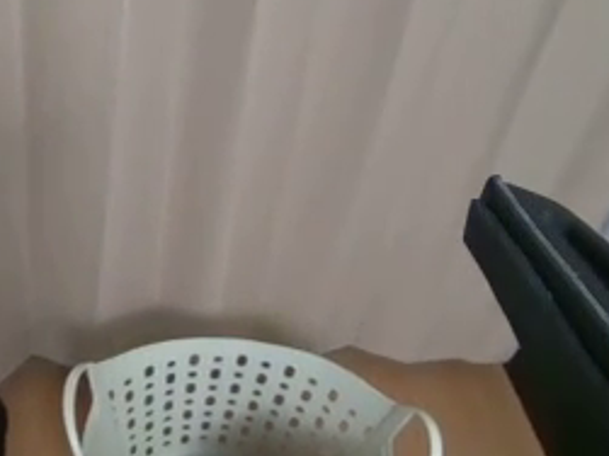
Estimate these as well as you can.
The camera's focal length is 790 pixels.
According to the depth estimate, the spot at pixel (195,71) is 97 centimeters from the camera.
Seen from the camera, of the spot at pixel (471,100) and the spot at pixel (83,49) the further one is the spot at pixel (471,100).
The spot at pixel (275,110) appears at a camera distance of 104 centimeters.
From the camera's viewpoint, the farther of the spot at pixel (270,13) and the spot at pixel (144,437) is the spot at pixel (144,437).
